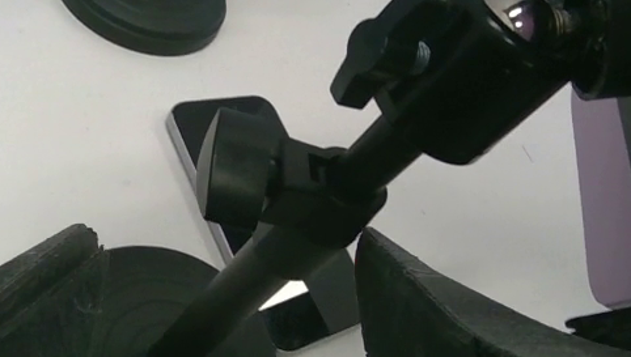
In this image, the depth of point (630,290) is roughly 14 cm.
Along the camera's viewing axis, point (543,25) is 10 cm out.
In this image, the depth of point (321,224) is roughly 13 cm.
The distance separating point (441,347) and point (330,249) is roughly 6 cm.
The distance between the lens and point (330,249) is 14 cm.
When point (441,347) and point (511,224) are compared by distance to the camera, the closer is point (441,347).
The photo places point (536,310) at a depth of 39 cm.
